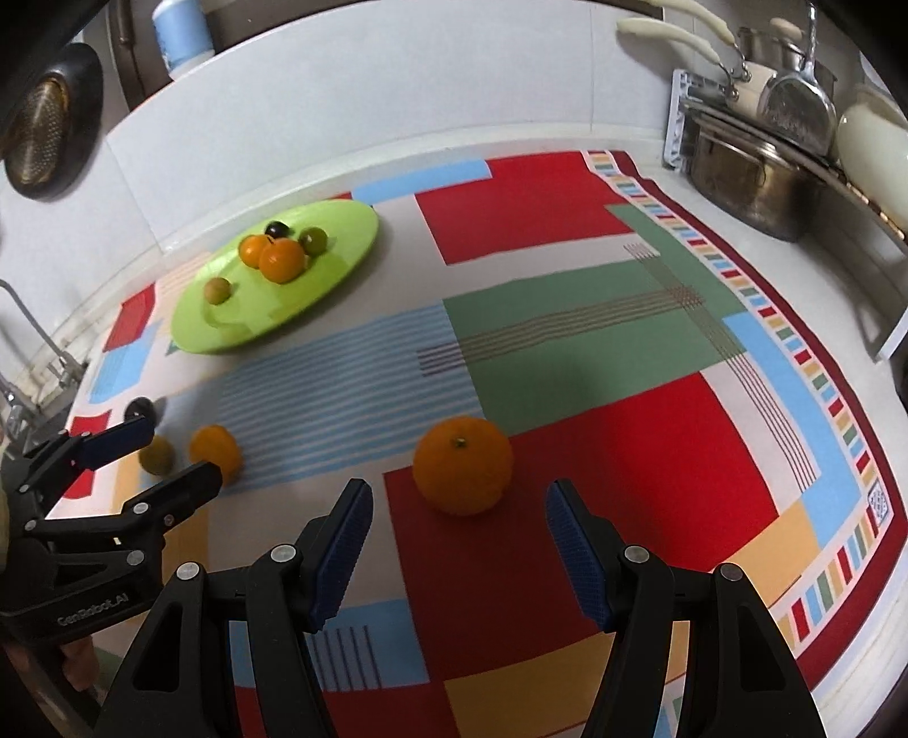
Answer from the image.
The larger orange @ [465, 460] or the green plate @ [260, 303]: which one is nearer the camera?
Options: the green plate | the larger orange
the larger orange
What does the larger orange @ [465, 460] measure across?
Options: 3.3 inches | 1.6 inches
1.6 inches
